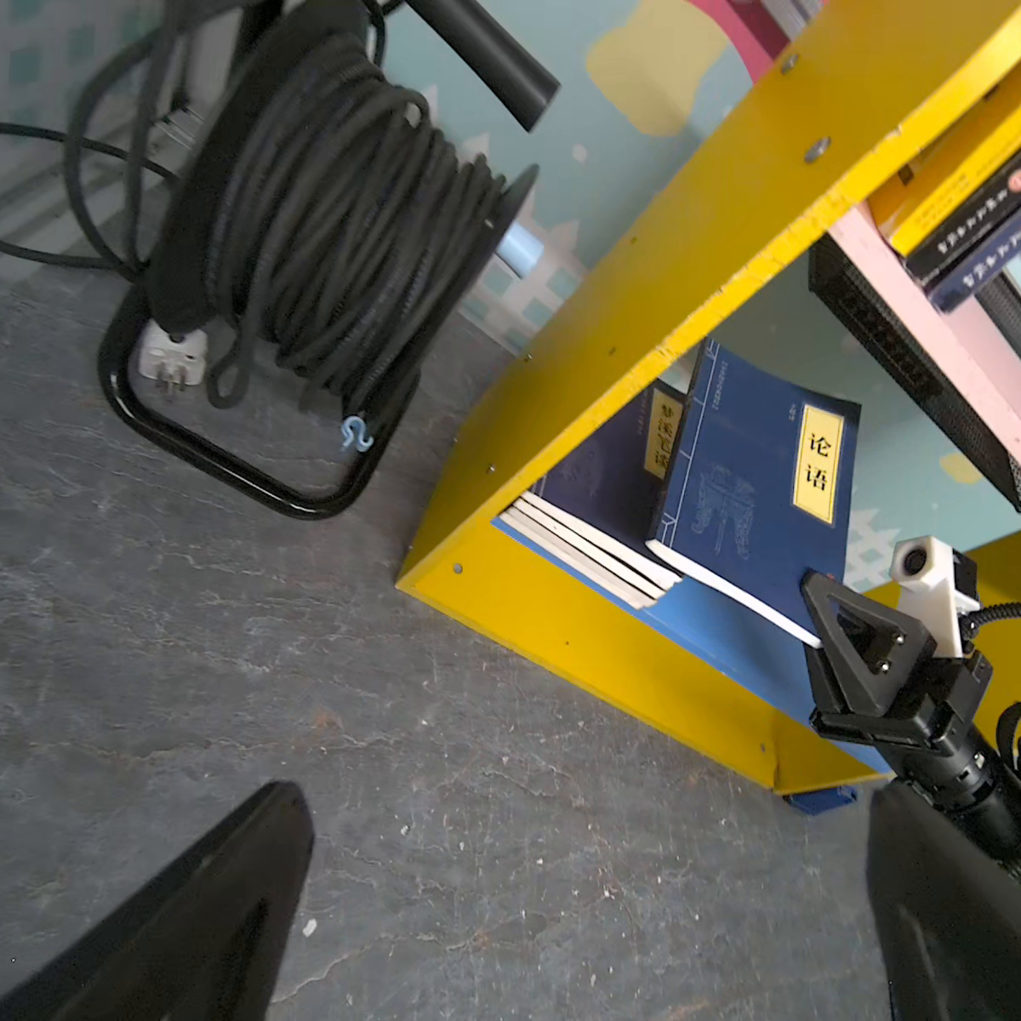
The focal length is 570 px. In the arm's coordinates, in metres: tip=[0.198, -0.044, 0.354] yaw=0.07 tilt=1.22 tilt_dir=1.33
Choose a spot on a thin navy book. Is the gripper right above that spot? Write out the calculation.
Thin navy book: at (750, 483)
Going straight down, the gripper lands at: (180, 908)
Error right in the image ≈ 0.203 m
Error up in the image ≈ 0.209 m
Image right, in the arm's axes = (cos(yaw), sin(yaw)) = (cos(0.07), sin(0.07)) = (0.998, 0.070)
Image up, in the arm's axes = (-sin(yaw), cos(yaw)) = (-0.070, 0.998)
Move = error right × image right + error up × image up = 0.203 × (0.998, 0.070) + 0.209 × (-0.070, 0.998) = (0.188, 0.223) m
New position = tip + move = (0.198, -0.044) + (0.188, 0.223) = (0.386, 0.179) m
Length of the move = √(0.188² + 0.223²) = 0.292 m
Lined up (within 0.02 m)? 0.292 ≥ 0.02, so no
